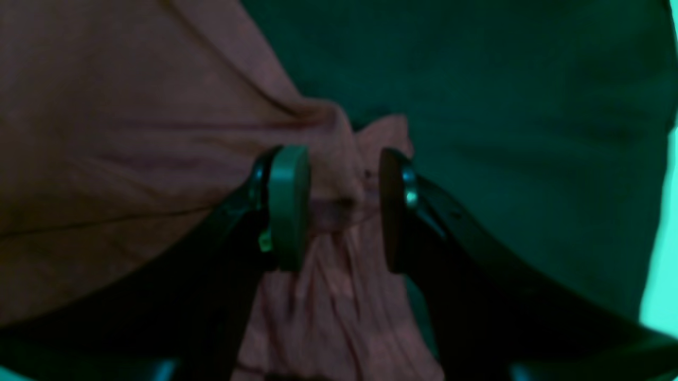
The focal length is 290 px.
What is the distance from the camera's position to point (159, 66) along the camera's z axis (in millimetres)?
148

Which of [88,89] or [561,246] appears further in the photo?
[561,246]

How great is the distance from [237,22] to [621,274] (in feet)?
1.014

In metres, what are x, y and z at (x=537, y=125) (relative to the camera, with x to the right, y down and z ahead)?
(0.127, -0.042, 0.185)

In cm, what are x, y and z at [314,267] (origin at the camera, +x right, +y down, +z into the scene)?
(-1.5, 4.6, 17.4)

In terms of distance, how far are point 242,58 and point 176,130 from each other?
0.171ft

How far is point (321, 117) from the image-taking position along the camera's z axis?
0.159 m

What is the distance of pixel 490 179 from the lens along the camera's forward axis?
0.603ft

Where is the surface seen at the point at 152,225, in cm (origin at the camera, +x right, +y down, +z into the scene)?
(-10.0, 1.9, 15.6)

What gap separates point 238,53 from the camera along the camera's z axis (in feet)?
0.500

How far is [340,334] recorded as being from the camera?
7.20 inches

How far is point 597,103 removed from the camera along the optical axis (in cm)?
19.2

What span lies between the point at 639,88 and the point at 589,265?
0.128 metres

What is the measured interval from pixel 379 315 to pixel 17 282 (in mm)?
200

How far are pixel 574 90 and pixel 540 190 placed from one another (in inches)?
2.68

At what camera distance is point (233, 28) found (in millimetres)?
151

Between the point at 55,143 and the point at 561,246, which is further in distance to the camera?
the point at 561,246

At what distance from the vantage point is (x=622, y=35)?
0.189m

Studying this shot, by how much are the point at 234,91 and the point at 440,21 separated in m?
0.122

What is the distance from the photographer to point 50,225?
0.149m
